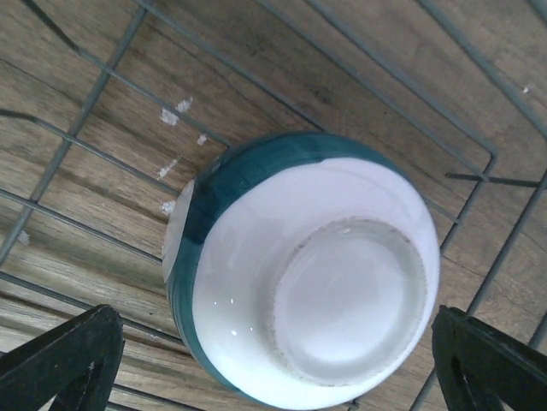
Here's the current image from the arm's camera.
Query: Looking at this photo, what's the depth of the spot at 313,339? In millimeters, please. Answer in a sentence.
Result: Seen from the camera, the spot at 313,339 lies at a depth of 102 mm.
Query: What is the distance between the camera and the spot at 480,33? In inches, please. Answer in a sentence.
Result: The z-distance from the camera to the spot at 480,33 is 8.0 in.
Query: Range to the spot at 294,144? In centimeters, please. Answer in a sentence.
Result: From the lens, the spot at 294,144 is about 11.3 cm away.
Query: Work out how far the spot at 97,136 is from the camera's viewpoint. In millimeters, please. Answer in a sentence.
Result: The z-distance from the camera to the spot at 97,136 is 147 mm.
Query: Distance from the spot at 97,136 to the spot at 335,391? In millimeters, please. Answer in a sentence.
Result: The straight-line distance between the spot at 335,391 and the spot at 97,136 is 142 mm.
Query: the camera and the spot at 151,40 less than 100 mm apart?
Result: no
